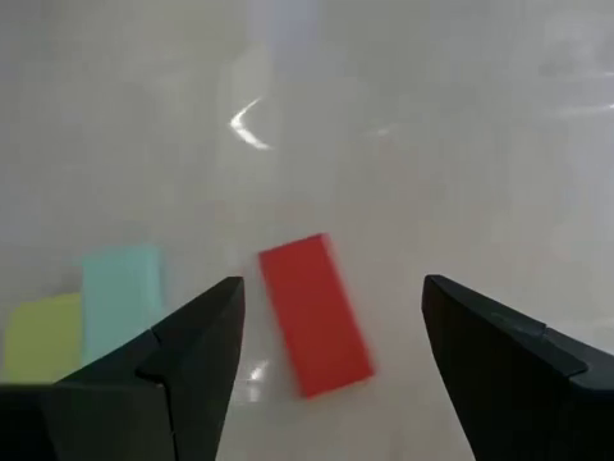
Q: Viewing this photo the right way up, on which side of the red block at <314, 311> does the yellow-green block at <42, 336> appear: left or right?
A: left
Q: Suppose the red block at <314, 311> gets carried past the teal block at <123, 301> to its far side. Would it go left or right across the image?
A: left
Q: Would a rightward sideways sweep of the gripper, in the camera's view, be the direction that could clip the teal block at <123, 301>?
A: no
